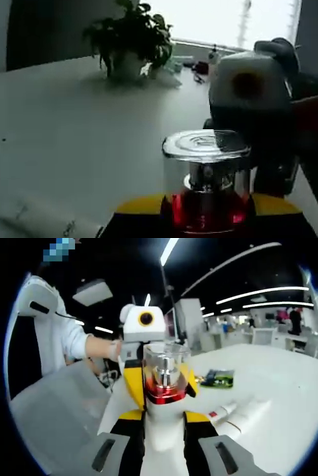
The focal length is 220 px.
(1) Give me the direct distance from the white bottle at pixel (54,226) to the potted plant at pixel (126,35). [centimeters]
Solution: 75.5 centimetres
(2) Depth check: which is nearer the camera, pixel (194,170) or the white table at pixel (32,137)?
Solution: pixel (194,170)
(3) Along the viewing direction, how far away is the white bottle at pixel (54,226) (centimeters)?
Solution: 20.4 centimetres
